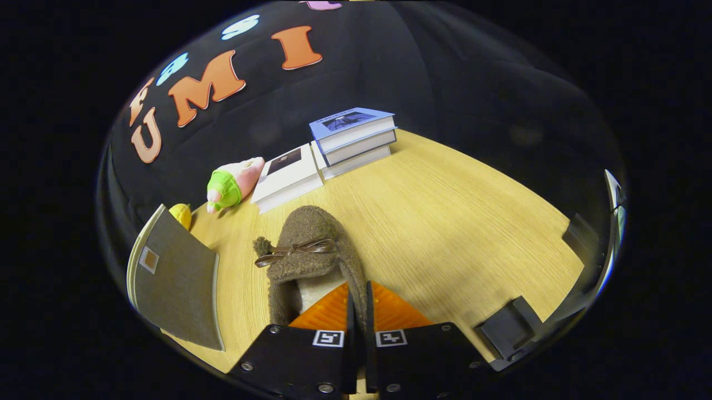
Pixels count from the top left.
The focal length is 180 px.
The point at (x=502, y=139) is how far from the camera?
530 mm
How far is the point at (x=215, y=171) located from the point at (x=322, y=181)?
307 mm
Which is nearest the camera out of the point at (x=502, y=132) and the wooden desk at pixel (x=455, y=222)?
the wooden desk at pixel (x=455, y=222)
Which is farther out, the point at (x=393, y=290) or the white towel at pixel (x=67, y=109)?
no white towel in this image
